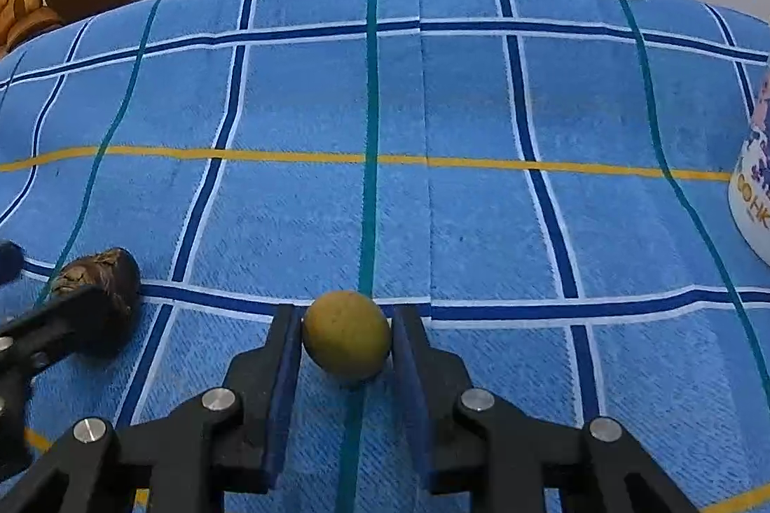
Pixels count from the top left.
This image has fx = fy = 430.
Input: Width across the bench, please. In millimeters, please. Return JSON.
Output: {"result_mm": null}
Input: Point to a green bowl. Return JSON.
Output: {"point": null}
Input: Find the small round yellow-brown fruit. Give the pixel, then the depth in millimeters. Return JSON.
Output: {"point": [347, 334], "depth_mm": 114}
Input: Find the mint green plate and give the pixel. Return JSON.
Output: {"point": null}
